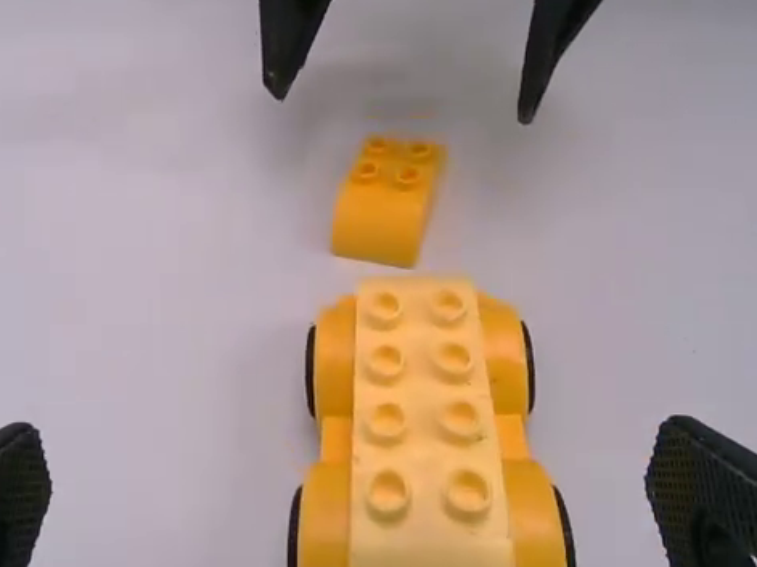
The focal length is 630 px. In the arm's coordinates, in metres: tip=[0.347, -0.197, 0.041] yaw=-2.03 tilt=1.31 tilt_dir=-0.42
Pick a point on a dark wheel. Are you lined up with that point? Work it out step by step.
Dark wheel: at (294, 506)
Going straight down, the gripper lands at: (378, 555)
Gap right in the picture ≈ -0.020 m
Gap up in the picture ≈ 0.018 m
Picture right, in the arm's axes = (cos(yaw), sin(yaw)) = (cos(-2.03), sin(-2.03)) = (-0.443, -0.896)
Picture up, in the arm's axes = (-sin(yaw), cos(yaw)) = (0.896, -0.443)
Move = gap right × picture right + gap up × picture up = -0.020 × (-0.443, -0.896) + 0.018 × (0.896, -0.443) = (0.025, 0.010) m
Goal = tip + move = (0.347, -0.197) + (0.025, 0.010) = (0.372, -0.187) m
Length of the move = √(0.025² + 0.010²) = 0.027 m
Lined up (within 0.02 m)? 0.027 ≥ 0.02, so no
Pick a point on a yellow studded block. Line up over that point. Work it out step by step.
Yellow studded block: at (388, 193)
Going straight down, the gripper lands at: (378, 555)
Gap right in the picture ≈ 0.007 m
Gap up in the picture ≈ 0.127 m
Picture right, in the arm's axes = (cos(yaw), sin(yaw)) = (cos(-2.03), sin(-2.03)) = (-0.443, -0.896)
Picture up, in the arm's axes = (-sin(yaw), cos(yaw)) = (0.896, -0.443)
Move = gap right × picture right + gap up × picture up = 0.007 × (-0.443, -0.896) + 0.127 × (0.896, -0.443) = (0.111, -0.063) m
Goal = tip + move = (0.347, -0.197) + (0.111, -0.063) = (0.458, -0.260) m
Length of the move = √(0.111² + (-0.063)²) = 0.128 m
Already lined up (within 0.02 m)? 0.128 ≥ 0.02, so no
